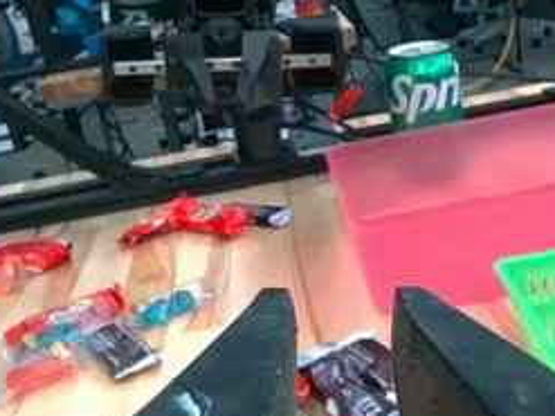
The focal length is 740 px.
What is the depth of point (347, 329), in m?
0.466
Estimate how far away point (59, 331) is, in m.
0.510
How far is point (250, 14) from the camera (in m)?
0.572
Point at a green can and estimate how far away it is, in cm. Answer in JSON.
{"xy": [421, 68], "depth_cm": 62.7}
